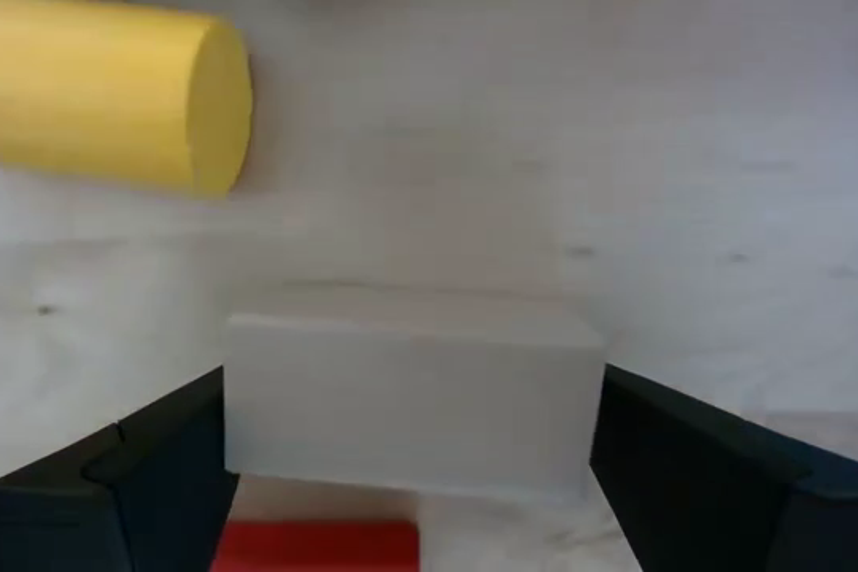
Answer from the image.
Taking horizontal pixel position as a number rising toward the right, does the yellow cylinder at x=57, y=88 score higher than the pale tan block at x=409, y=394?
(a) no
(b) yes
a

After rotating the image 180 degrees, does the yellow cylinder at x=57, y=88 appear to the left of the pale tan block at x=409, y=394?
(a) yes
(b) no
b

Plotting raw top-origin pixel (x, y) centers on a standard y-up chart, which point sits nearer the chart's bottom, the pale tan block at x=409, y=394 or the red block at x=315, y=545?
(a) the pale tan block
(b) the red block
a

